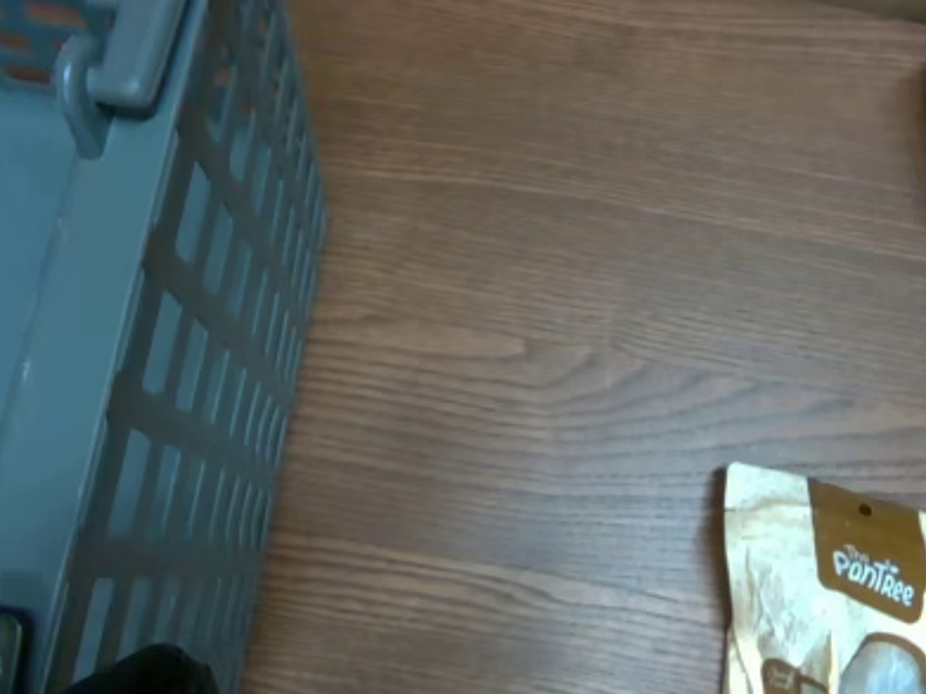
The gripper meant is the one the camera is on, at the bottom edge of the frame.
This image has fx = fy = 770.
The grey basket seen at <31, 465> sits 4 inches from the gripper's fingertips.
